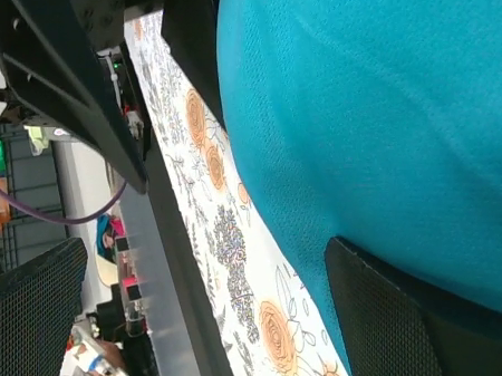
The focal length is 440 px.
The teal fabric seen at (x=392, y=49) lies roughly 3 inches from the fingertips.
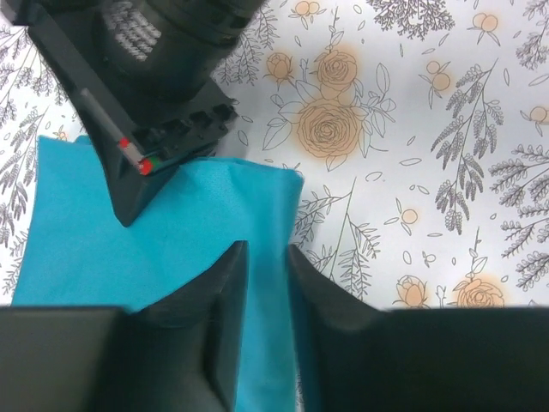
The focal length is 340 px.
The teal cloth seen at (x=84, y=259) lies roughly 6 inches from the fingertips.
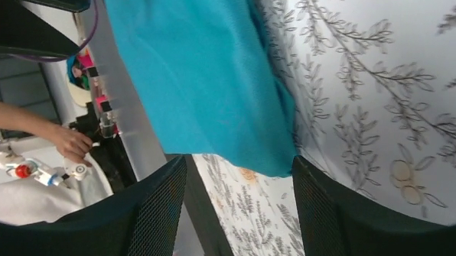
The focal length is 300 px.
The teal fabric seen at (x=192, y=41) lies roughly 3 inches from the fingertips.
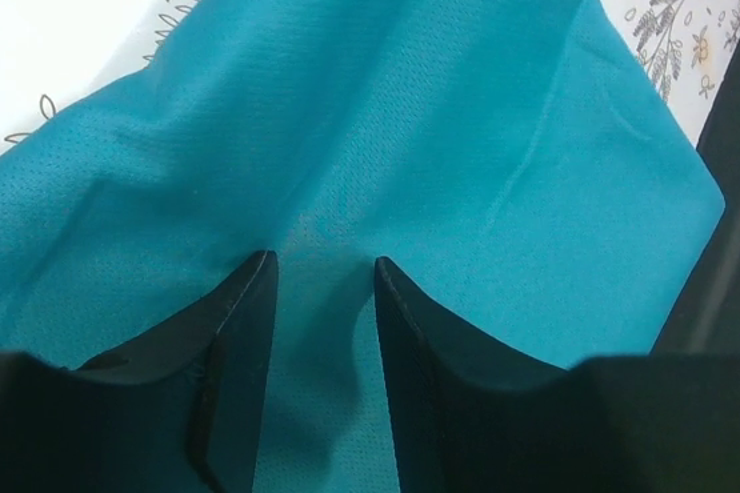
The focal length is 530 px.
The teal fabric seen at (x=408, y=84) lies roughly 2 inches from the fingertips.
